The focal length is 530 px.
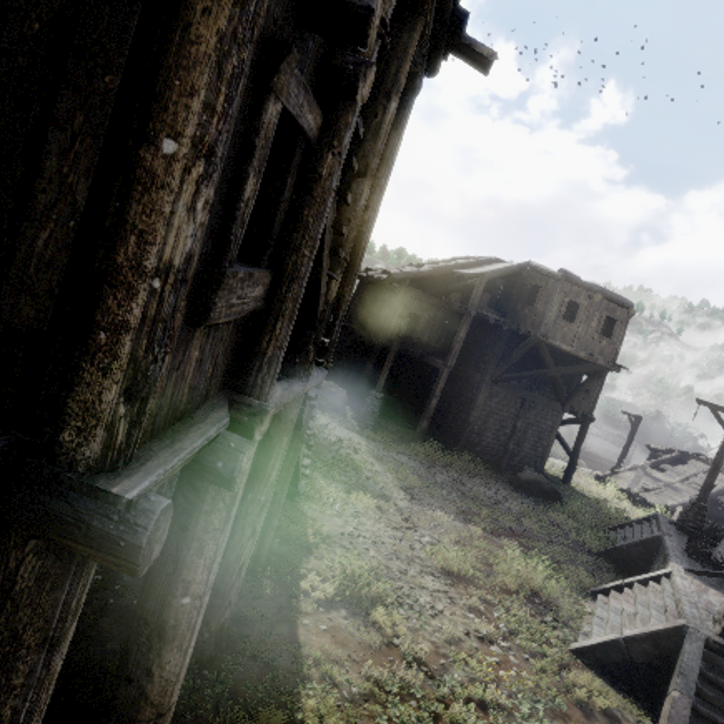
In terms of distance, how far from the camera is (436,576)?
38.9 feet

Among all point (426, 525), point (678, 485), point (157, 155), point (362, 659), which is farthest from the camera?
point (678, 485)

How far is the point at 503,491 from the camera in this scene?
71.7ft

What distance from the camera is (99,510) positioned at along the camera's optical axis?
2.17 meters

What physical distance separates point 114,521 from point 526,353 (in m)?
25.3

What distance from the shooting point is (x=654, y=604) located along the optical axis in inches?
465

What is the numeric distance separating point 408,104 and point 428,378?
71.7 ft

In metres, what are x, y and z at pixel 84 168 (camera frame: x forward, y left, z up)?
(2.10, 1.10, 0.76)

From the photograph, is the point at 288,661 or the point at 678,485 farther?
the point at 678,485

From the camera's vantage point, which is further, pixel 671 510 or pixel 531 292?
pixel 671 510

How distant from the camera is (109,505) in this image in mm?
2153

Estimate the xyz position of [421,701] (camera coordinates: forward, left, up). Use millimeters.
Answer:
(7660, -857, -4825)

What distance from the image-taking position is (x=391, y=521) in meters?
14.2

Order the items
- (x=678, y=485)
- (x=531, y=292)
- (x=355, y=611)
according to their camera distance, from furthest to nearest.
(x=678, y=485)
(x=531, y=292)
(x=355, y=611)

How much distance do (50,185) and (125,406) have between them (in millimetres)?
931

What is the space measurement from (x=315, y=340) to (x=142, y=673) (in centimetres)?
385

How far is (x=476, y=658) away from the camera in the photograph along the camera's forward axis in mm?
9381

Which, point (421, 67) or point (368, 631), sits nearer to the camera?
point (421, 67)

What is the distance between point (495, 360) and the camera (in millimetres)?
25042

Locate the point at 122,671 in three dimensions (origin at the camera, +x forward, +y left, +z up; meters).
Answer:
(4.48, 1.98, -2.56)

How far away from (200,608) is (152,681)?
0.65 meters

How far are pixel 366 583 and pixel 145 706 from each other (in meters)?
6.08

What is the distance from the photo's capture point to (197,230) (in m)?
2.34
